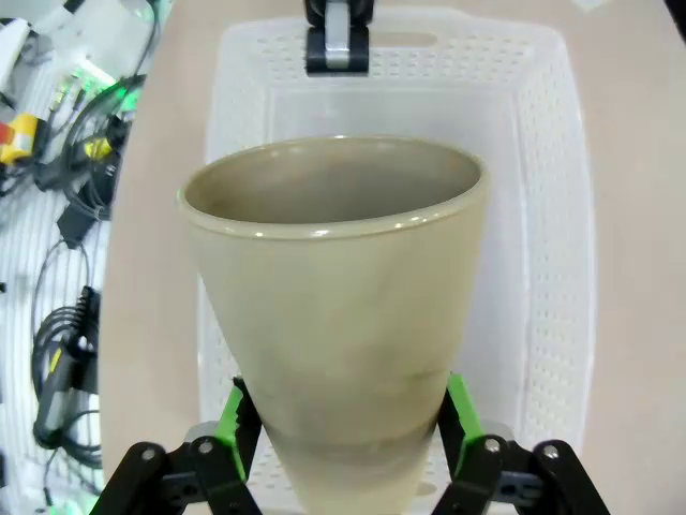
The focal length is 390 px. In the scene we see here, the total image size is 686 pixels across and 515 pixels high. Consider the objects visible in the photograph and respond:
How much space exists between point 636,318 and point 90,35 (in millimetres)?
694

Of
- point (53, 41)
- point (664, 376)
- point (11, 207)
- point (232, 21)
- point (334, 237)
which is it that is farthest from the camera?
point (11, 207)

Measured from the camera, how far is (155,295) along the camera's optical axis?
0.296 metres

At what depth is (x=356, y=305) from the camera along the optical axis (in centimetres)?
8.0

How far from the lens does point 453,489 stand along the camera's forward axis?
0.270 feet

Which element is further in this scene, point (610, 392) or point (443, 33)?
point (610, 392)

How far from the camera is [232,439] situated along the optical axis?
0.349ft

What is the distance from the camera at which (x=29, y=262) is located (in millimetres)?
492

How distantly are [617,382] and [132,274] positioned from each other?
40.6cm

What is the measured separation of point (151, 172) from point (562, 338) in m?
0.348

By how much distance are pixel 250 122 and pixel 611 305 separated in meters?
0.302

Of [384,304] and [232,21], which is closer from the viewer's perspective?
[384,304]

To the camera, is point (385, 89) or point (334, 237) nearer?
point (334, 237)

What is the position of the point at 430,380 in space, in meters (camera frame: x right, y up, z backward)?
(0.024, -0.030, -0.105)

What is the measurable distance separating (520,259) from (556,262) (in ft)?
0.127

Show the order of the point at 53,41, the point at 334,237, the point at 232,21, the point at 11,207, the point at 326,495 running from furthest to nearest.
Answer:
the point at 11,207 → the point at 53,41 → the point at 232,21 → the point at 326,495 → the point at 334,237

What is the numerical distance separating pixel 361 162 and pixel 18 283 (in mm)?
669

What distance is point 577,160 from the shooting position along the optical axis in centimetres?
18.6

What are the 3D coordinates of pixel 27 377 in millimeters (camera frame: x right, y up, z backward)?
(-527, -175, -473)

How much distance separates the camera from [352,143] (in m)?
0.127

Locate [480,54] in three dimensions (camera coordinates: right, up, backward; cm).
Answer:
(9.3, 14.9, -22.6)

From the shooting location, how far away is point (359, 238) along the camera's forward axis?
71 millimetres

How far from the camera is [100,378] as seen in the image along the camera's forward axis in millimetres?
296
